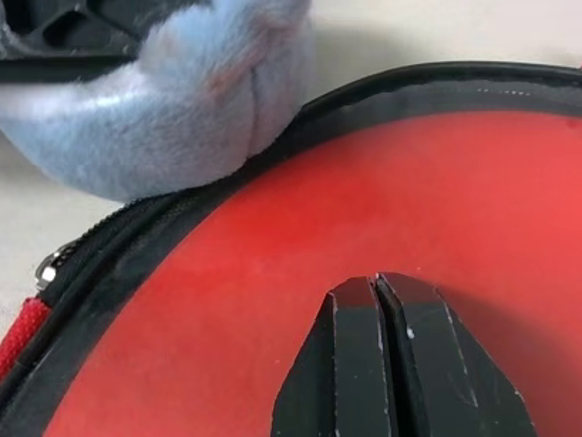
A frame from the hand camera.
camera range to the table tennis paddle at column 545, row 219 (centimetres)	11
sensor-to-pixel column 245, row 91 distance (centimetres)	10
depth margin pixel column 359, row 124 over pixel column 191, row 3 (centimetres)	4
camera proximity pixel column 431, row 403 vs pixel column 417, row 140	pixel column 431, row 403
